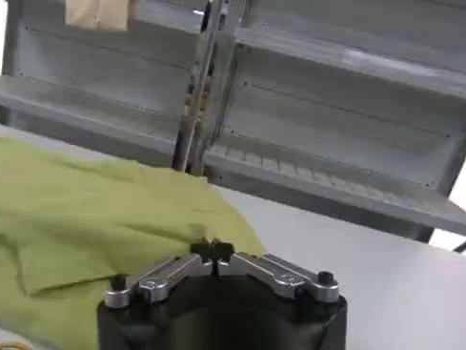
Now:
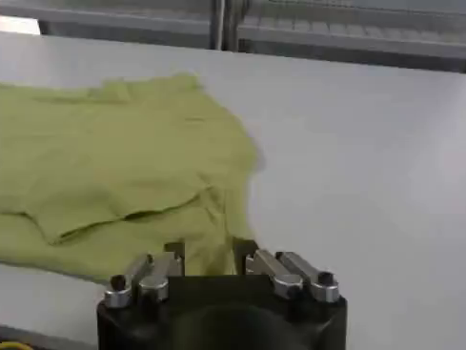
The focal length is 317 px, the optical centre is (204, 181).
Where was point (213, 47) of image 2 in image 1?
[176, 166]
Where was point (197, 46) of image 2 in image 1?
[161, 164]
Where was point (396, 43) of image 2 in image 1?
[363, 198]
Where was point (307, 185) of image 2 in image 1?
out of view
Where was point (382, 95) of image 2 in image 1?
[378, 269]
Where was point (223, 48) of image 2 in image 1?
[187, 169]
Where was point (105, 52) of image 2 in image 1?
[29, 148]
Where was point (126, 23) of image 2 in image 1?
[87, 126]
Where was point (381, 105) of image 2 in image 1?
[382, 285]
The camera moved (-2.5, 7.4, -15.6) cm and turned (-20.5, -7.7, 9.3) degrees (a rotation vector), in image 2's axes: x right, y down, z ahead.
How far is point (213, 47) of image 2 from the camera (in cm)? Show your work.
In image 1: (176, 166)
Lens distortion: small
With the camera's turn undone = (176, 166) rotated by (20.5, 7.7, -9.3) degrees = (206, 47)
Disparity in x = 206 - 213 = -7 px, too small to triangulate
Estimated depth ≈ 98.7 cm
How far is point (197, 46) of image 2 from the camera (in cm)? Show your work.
In image 1: (161, 164)
Lens distortion: small
With the camera's turn undone = (161, 164) rotated by (20.5, 7.7, -9.3) degrees = (190, 48)
Disparity in x = 190 - 197 = -7 px, too small to triangulate
Estimated depth ≈ 144.2 cm
